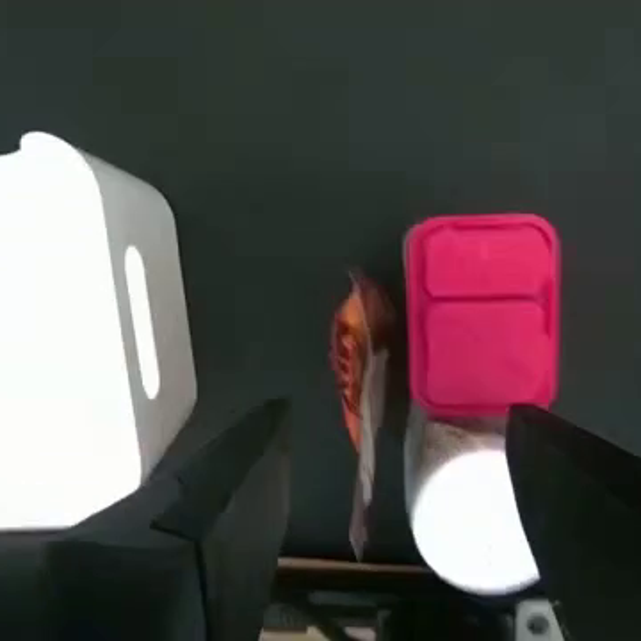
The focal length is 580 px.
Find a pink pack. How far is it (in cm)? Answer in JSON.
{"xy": [481, 259], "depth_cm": 18.2}
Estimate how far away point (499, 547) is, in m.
0.171
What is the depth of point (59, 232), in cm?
20.5
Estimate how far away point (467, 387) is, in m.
0.189
